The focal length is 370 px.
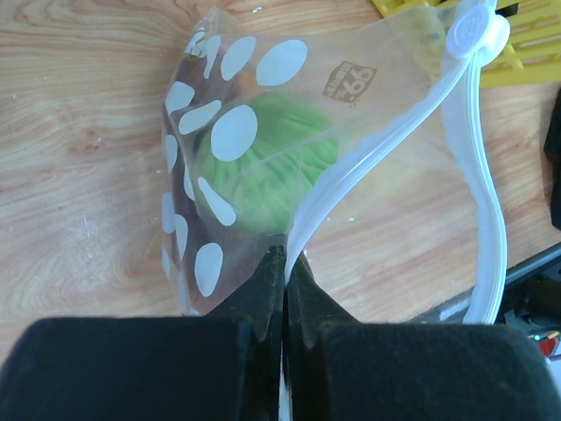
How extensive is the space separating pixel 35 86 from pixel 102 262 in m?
0.144

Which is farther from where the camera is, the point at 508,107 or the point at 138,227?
the point at 508,107

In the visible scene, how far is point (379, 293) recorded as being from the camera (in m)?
0.402

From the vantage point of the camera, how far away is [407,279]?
1.357ft

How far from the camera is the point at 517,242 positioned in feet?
1.543

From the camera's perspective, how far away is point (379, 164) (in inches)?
15.29

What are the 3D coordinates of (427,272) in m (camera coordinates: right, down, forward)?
(0.170, 0.072, 0.423)

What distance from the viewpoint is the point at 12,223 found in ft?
0.924

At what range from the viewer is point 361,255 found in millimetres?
390

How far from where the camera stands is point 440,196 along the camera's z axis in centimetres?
42.0

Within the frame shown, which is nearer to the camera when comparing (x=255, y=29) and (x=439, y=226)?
(x=255, y=29)

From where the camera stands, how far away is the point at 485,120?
0.435m

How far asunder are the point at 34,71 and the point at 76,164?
0.073m

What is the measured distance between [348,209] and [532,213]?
0.278 meters

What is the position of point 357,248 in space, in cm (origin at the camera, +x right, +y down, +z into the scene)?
(8.0, 4.0, 38.7)

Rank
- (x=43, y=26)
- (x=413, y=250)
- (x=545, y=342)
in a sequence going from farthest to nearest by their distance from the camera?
(x=545, y=342), (x=413, y=250), (x=43, y=26)

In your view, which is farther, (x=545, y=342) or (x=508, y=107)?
(x=545, y=342)

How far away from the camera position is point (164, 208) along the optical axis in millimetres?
314

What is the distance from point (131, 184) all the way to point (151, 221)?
0.035 metres

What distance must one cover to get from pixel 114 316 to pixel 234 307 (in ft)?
0.878

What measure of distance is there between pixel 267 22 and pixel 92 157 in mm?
193

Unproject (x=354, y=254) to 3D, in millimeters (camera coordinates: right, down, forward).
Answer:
(77, 46, 387)

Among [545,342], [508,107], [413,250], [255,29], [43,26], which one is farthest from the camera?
[545,342]
